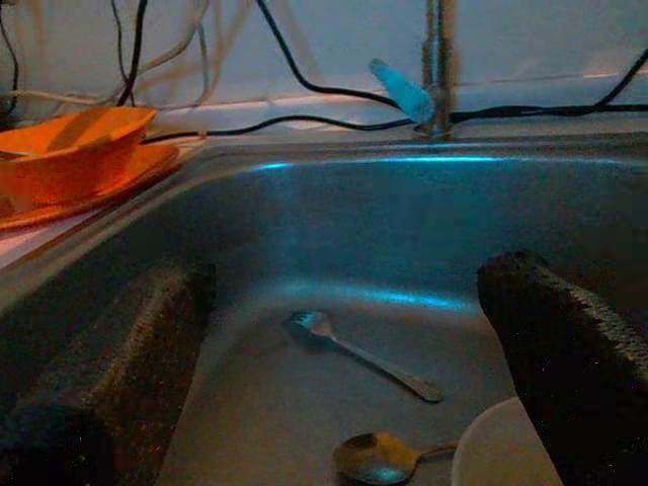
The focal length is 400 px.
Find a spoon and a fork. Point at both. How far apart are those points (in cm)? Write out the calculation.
Spoon: at (380, 457), depth: about 31.8 cm
Fork: at (320, 325), depth: about 44.2 cm
Difference across the image: about 9.2 cm
Depth difference = 44.2 - 31.8 = 12.4 cm
Distance = sqrt(difference across the image^2 + depth difference^2) = sqrt(9.2^2 + 12.4^2) = 15.4 cm
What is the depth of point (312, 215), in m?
0.444
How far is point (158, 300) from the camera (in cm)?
7.1
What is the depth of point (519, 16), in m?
0.376
